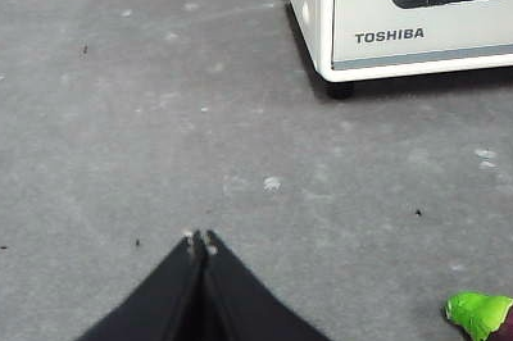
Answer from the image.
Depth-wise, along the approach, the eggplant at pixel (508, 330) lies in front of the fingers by 7.1 centimeters.
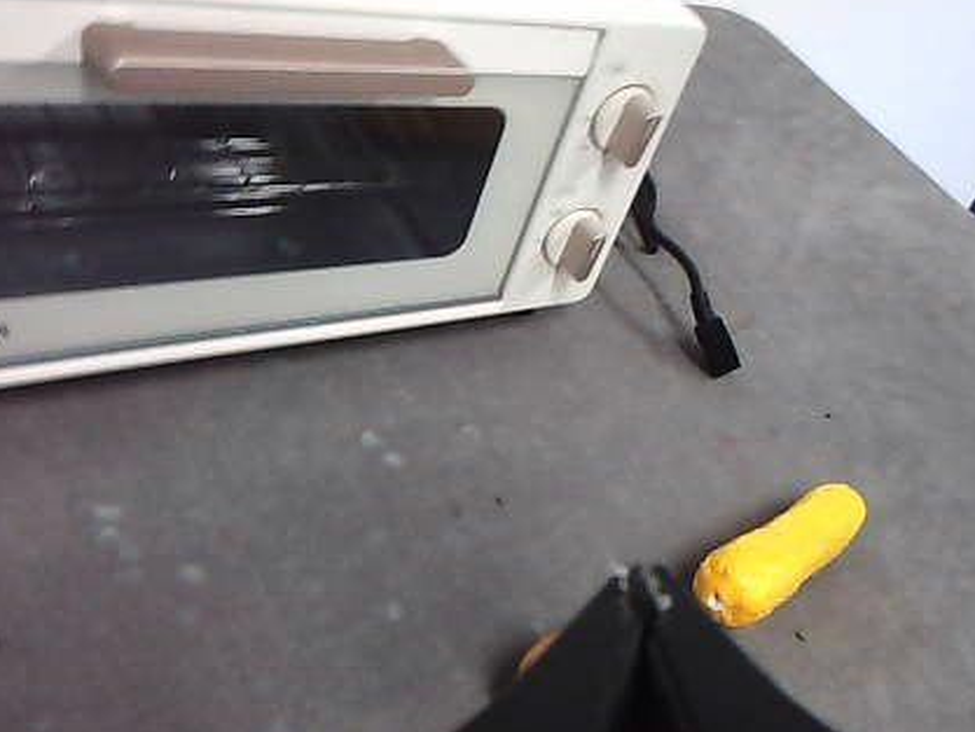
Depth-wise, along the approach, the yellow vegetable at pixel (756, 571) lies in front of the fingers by 33.2 centimeters.
